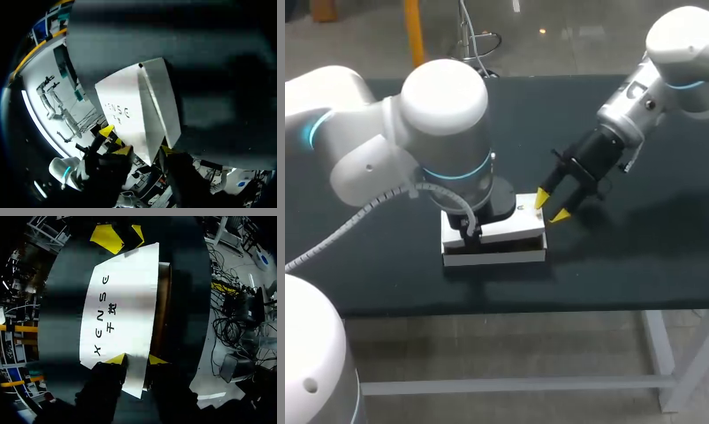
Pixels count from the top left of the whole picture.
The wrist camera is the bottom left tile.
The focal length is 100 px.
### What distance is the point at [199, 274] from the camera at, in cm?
14 cm

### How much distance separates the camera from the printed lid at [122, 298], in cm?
12 cm

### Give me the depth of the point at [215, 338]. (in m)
0.65 m

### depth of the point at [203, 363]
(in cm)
67 cm

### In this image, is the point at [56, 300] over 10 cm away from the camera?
Yes

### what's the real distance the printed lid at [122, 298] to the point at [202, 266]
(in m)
0.17 m

